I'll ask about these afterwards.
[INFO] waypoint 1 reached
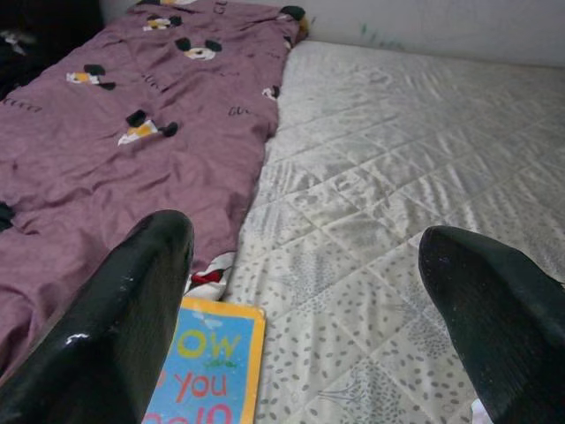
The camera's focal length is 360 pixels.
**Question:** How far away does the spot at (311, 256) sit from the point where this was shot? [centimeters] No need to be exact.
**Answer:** 53

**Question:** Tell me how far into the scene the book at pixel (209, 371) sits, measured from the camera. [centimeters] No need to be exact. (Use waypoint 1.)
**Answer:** 38

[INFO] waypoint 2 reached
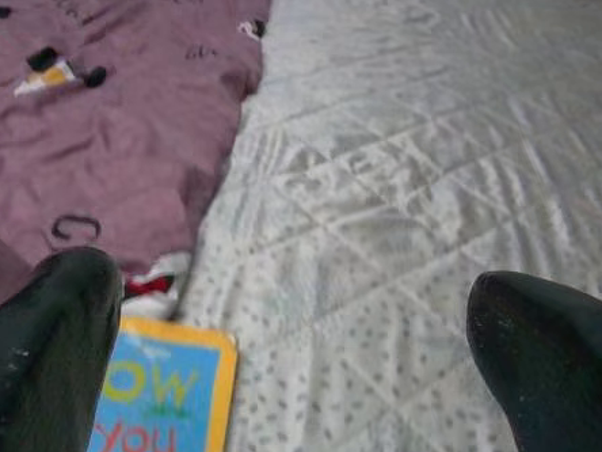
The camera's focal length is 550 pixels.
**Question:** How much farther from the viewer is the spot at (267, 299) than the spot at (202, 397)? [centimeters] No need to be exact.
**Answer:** 10

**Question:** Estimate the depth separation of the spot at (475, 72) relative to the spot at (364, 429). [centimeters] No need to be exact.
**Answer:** 52

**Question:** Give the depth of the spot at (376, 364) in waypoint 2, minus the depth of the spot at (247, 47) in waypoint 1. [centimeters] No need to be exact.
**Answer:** -65

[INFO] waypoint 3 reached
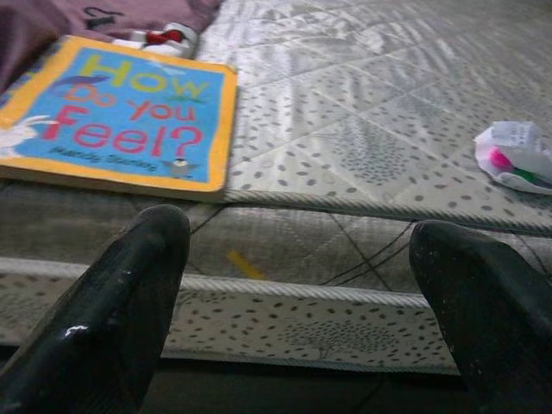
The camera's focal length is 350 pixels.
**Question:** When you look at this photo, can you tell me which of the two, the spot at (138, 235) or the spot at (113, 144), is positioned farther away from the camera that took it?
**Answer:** spot at (113, 144)

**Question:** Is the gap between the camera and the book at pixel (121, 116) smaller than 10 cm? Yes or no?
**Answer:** No.

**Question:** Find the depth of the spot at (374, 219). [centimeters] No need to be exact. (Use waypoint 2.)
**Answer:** 59

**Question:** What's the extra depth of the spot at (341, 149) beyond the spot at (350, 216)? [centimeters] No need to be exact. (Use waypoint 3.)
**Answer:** 5

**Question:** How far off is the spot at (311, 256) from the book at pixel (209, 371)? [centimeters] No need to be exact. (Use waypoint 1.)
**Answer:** 22

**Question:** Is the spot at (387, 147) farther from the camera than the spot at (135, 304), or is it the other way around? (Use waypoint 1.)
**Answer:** spot at (387, 147)

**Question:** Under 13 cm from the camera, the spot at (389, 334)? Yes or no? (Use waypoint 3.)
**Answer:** No.

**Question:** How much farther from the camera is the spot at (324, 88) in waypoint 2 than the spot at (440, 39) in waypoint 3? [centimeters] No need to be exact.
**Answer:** 19

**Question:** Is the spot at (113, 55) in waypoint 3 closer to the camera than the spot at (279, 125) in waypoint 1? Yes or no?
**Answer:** Yes.

